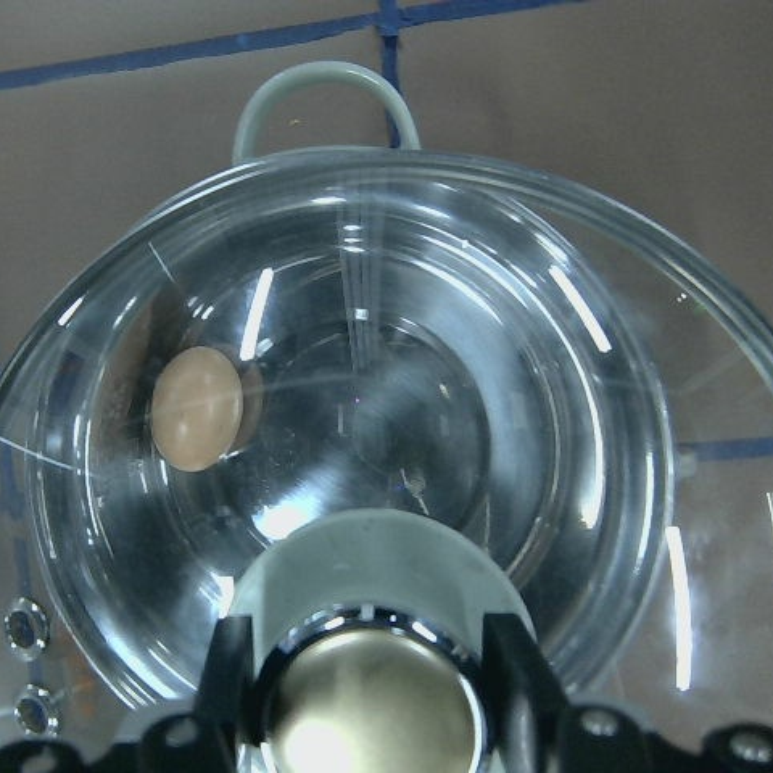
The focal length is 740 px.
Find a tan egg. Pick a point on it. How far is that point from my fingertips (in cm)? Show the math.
Where the fingertips would meet: pixel (368, 661), depth ≈ 16.0 cm
Tan egg: pixel (198, 393), depth ≈ 26.9 cm
Forward = object depth - fingertip depth = 26.9 - 16.0 = 10.9 cm
Right of the fingertips ≈ -5.4 cm
Down from the fingertips ≈ -5.6 cm
Distance = √(forward² + right² + down²) = √(10.9² + (-5.4)² + (-5.6)²) = 13.4 cm
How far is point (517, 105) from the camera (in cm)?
38.2
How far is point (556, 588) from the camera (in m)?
0.273
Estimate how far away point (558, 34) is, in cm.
37.8
